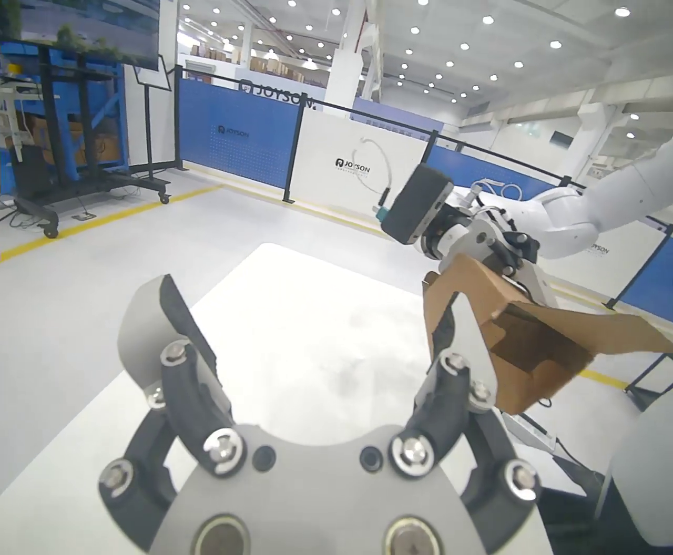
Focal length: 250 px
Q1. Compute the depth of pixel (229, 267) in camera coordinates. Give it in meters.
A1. It's 1.69 m away.

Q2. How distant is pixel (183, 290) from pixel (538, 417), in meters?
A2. approx 2.03 m

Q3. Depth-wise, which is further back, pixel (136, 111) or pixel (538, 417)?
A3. Pixel (136, 111).

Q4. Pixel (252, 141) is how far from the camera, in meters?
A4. Approximately 2.98 m.

